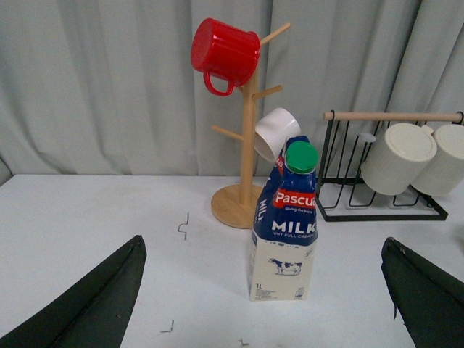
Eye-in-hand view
Quick check: width of the cup @ (x=225, y=54)? Give it in metres. Round it. Tell me briefly.
Answer:
The cup @ (x=225, y=54) is approximately 0.09 metres in width.
In this picture, how far from the camera is the cup @ (x=225, y=54)? Give it in metres. Round it. Tell me briefly.
Answer:
The cup @ (x=225, y=54) appears at a camera distance of 0.36 metres.
